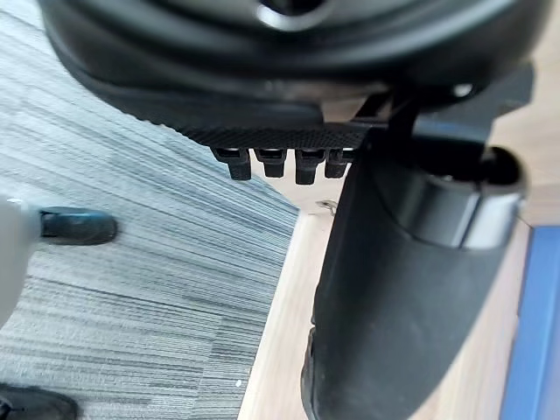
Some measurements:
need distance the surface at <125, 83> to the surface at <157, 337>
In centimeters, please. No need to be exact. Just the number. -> 62
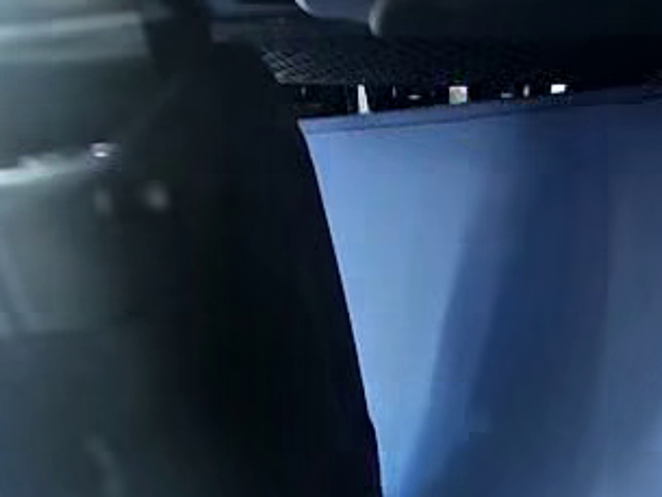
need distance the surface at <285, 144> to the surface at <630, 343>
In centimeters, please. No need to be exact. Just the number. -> 6
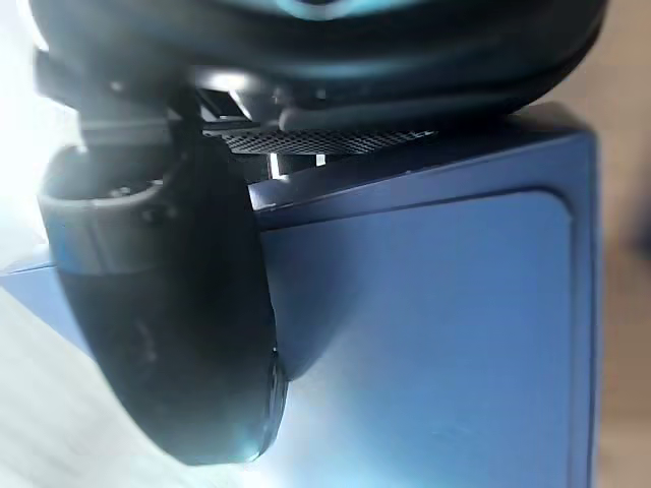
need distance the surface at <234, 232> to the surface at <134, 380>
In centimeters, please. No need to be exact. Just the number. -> 4
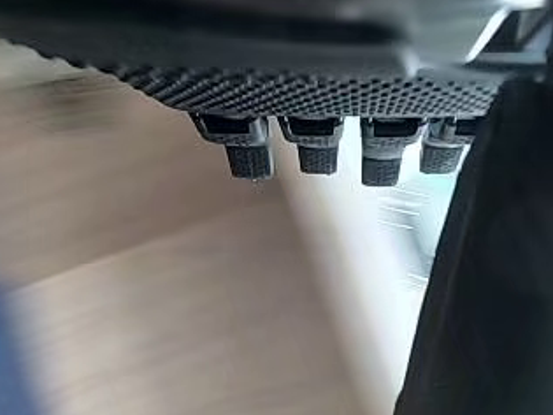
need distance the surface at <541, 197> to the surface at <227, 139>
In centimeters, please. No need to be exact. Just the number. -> 9
